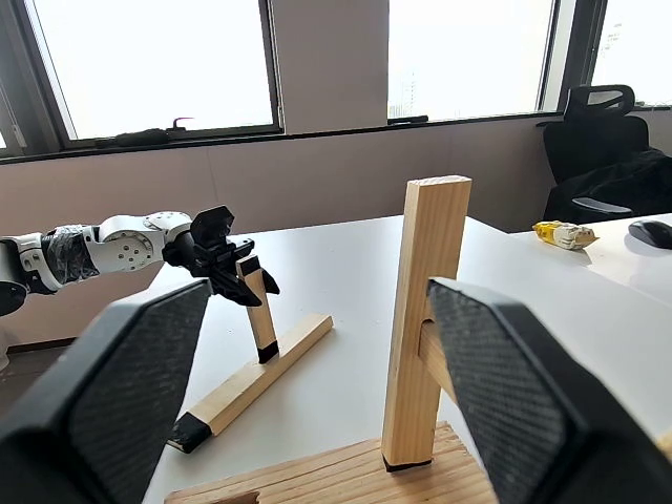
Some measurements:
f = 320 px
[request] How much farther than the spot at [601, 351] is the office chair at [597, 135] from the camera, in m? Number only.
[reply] 0.987
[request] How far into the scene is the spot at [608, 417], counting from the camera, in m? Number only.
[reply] 0.047
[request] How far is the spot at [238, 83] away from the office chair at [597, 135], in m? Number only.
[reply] 1.540
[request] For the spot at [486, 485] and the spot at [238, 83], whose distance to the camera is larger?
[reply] spot at [238, 83]
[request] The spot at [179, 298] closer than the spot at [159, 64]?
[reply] Yes
